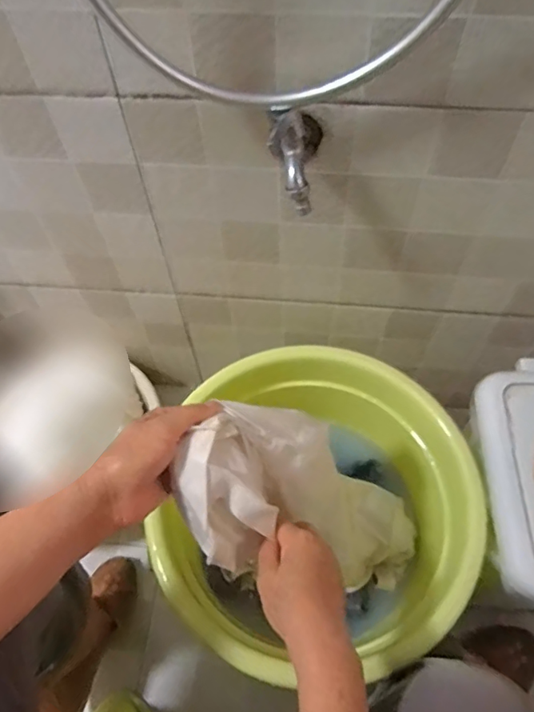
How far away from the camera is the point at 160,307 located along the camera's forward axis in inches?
30.84

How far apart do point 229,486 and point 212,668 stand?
476 mm

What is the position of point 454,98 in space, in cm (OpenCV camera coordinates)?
(16.6, -22.8, 45.8)

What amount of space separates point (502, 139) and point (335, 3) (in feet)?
0.669

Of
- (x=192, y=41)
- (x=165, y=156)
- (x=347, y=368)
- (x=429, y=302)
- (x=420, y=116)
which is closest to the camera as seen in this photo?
(x=192, y=41)

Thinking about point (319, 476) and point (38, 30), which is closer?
point (38, 30)

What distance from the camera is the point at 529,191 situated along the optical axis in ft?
1.745

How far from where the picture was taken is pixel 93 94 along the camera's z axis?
488 mm

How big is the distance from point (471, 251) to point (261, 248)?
0.251 m

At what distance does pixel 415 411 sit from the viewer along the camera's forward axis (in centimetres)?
61.8

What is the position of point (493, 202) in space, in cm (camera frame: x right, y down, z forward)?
(24.1, -16.3, 55.0)

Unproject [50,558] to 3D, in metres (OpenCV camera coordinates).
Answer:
(-0.148, 0.139, 0.354)

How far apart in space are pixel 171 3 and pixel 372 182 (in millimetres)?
248

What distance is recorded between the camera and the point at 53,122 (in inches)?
20.53

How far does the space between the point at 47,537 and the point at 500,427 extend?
0.466 metres

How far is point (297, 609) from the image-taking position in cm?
38.4

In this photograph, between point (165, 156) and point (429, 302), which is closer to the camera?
point (165, 156)

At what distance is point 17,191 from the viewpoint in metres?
0.601

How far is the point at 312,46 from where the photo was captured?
1.401 feet

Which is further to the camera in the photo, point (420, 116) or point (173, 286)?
point (173, 286)

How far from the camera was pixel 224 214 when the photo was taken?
604 millimetres

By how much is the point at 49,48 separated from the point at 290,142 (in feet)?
0.747

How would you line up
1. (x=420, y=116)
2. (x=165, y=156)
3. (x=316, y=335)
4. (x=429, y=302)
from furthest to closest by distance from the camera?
(x=316, y=335), (x=429, y=302), (x=165, y=156), (x=420, y=116)
